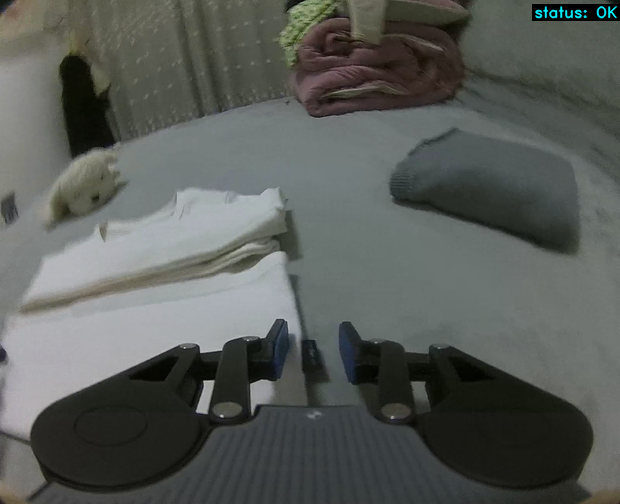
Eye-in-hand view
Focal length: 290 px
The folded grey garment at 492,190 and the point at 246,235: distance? Around 21.7 centimeters.
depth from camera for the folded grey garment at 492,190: Around 21.5 centimeters.
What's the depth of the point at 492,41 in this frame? Around 48.6 centimeters.
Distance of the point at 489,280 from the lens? Around 18.5 centimeters.
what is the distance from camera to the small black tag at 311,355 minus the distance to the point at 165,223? Around -14.7 centimeters.
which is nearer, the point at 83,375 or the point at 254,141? The point at 83,375.
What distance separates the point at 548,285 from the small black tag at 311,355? Around 18.6 centimeters.
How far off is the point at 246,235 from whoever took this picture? Around 22.6 centimeters.
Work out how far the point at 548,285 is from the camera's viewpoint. Around 16.6 centimeters.
